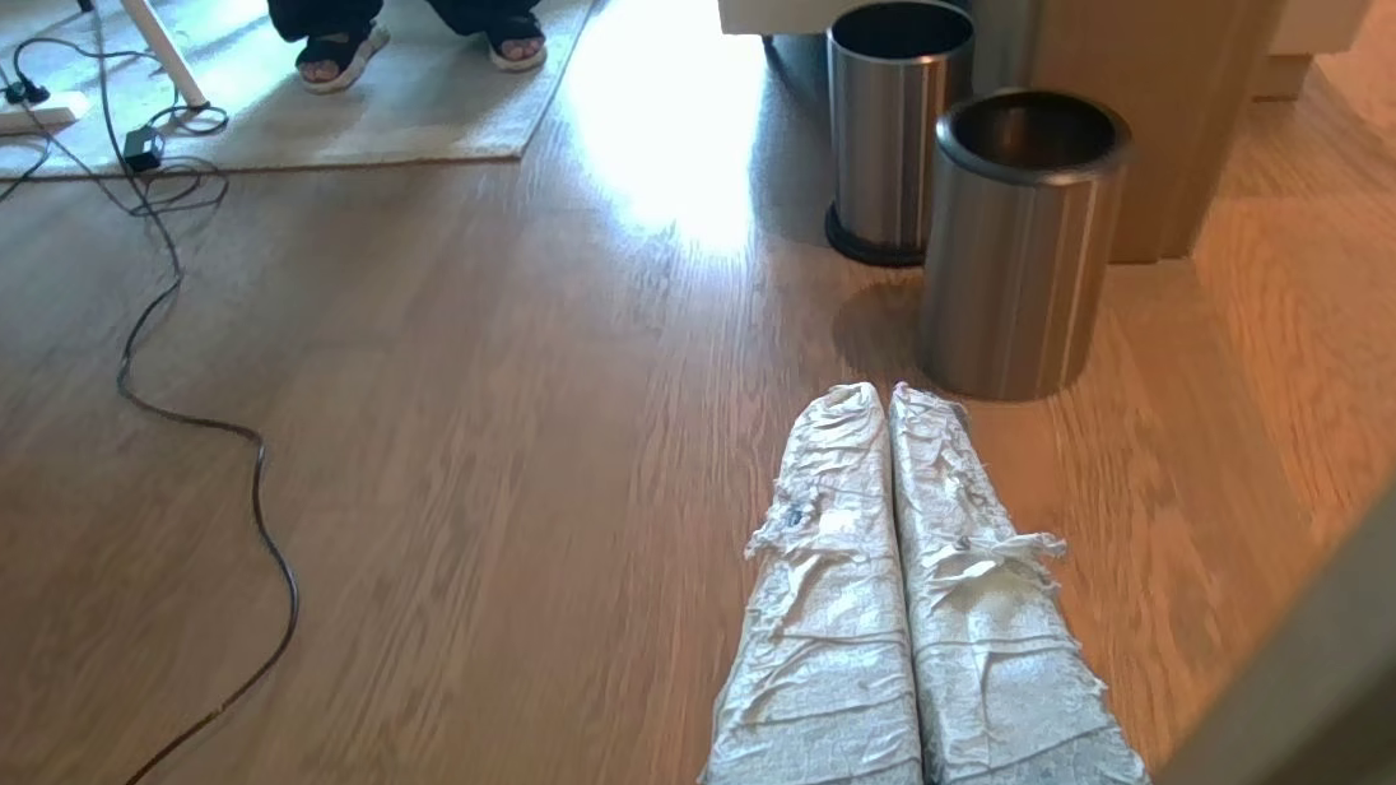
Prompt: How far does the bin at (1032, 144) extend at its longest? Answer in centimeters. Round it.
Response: End to end, the bin at (1032, 144) spans about 36 cm.

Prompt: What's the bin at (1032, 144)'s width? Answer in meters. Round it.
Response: Side to side, the width of the bin at (1032, 144) is about 0.20 m.

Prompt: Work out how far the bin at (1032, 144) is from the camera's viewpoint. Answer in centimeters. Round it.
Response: The camera is separated from the bin at (1032, 144) by 96 cm.

